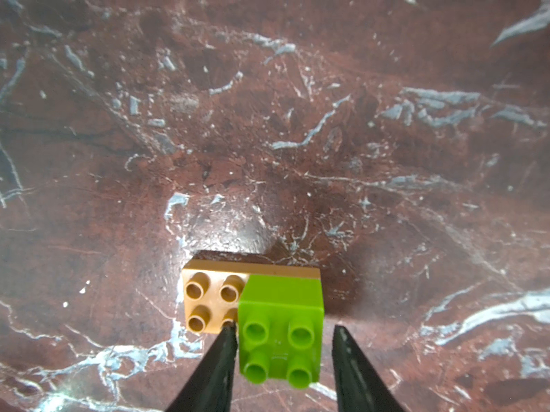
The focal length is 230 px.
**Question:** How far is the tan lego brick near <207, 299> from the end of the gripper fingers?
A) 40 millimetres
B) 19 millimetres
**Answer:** A)

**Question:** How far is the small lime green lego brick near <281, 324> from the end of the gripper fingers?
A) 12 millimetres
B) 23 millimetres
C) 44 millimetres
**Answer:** A)

